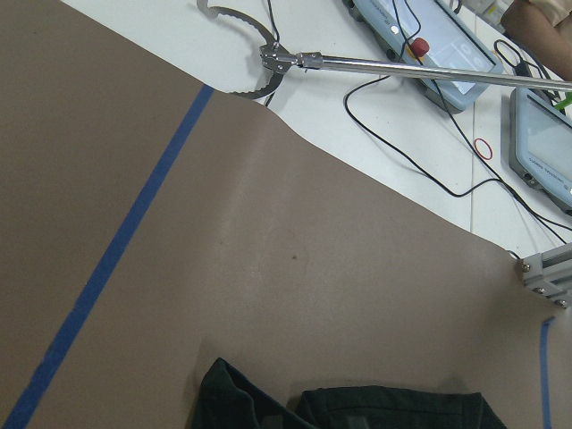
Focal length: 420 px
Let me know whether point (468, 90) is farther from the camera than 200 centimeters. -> no
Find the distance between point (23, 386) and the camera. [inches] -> 8.8 inches from the camera.
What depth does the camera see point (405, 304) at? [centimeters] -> Looks like 35.8 centimeters.
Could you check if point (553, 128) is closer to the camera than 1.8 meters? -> yes
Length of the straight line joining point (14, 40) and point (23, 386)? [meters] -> That's roughly 0.242 meters.
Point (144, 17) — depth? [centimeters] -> About 50.2 centimeters.
